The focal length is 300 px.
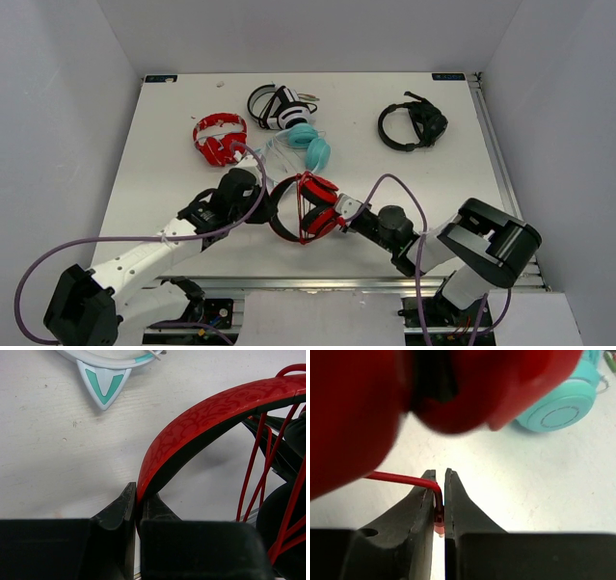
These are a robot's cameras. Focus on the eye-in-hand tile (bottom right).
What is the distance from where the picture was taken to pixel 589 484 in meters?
0.311

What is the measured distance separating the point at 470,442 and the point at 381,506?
0.313 ft

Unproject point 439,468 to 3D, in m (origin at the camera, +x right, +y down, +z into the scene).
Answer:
(-0.018, 0.002, 0.230)

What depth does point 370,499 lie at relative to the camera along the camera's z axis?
0.638 ft

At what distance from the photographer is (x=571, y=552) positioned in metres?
0.035

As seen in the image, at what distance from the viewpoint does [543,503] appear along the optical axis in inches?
10.61

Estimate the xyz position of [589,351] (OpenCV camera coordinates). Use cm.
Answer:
(12.1, -10.9, 28.3)

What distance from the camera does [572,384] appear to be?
0.771 ft

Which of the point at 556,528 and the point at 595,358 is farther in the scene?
the point at 595,358

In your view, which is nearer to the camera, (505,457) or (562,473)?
(505,457)

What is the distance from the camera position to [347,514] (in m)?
0.184

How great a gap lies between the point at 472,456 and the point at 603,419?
8.46 inches

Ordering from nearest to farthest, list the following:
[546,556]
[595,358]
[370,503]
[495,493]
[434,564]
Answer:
[546,556], [434,564], [370,503], [495,493], [595,358]

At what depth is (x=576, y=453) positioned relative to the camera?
1.054 feet

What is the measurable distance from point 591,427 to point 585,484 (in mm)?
83

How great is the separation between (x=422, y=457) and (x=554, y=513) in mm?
129

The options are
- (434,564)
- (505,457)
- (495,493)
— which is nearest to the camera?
(434,564)

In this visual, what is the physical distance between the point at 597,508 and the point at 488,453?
131 mm

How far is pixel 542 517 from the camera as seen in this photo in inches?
10.34

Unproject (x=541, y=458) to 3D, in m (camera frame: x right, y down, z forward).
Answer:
(0.075, -0.007, 0.290)

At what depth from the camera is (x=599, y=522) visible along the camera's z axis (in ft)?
0.971

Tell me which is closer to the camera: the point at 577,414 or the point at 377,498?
the point at 377,498
